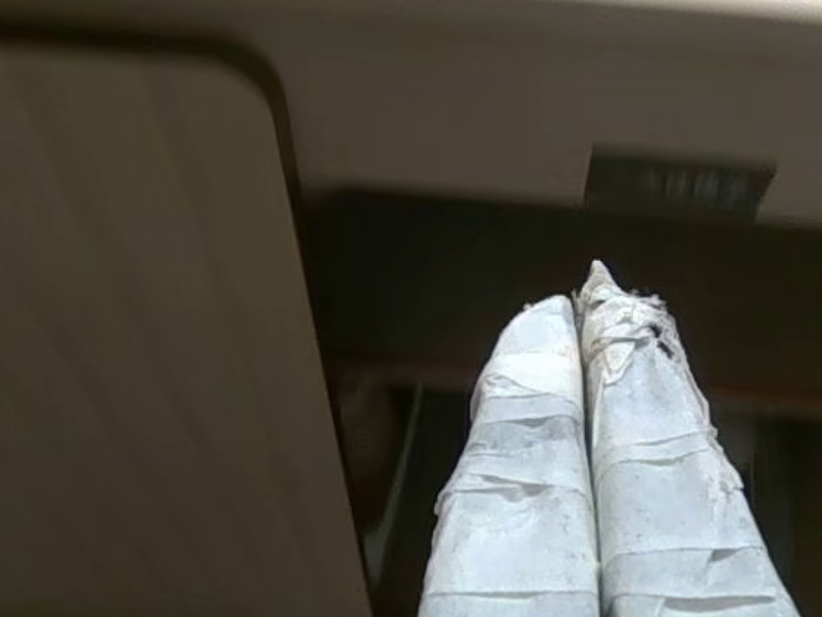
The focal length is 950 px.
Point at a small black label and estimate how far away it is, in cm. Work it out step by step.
Location: (676, 184)
Opposite edges: (587, 179), (764, 195)
Apparent size = √((764 - 587)² + (195 - 179)²) = 178 px
Physical size ≈ 6.9 cm
Distance = focal length · physical size / apparent size = 950 · 6.9 / 178 = 36.8 cm
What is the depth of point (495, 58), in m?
0.304
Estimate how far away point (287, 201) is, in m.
0.362
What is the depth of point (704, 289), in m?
0.759
